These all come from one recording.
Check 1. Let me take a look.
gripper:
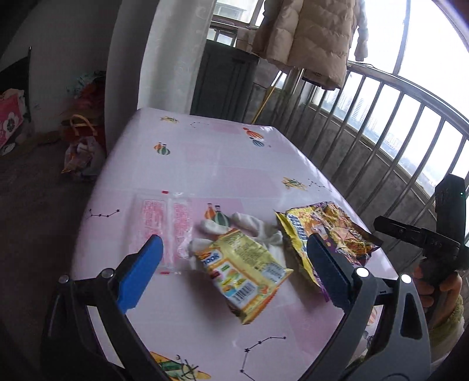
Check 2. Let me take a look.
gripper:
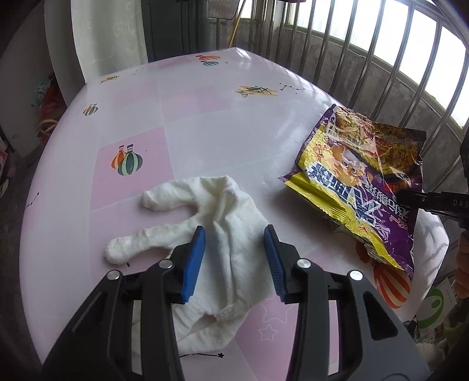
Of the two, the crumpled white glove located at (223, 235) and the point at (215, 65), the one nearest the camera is the crumpled white glove located at (223, 235).
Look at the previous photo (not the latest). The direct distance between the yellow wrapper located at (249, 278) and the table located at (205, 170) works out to 24.3 cm.
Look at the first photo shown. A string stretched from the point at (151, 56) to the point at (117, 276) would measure 79.3 cm.
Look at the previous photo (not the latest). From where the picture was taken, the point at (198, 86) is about 85.4 cm away.
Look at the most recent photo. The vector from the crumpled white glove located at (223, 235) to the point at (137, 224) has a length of 7.2 cm.
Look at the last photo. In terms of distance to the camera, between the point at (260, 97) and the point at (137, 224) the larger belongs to the point at (260, 97).
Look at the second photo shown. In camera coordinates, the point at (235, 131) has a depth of 20.2 cm.
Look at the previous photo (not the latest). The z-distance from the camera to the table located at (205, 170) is 36.5 cm.
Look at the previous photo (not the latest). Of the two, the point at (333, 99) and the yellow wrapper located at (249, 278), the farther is the point at (333, 99).
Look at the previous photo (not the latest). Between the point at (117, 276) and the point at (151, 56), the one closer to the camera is the point at (117, 276).
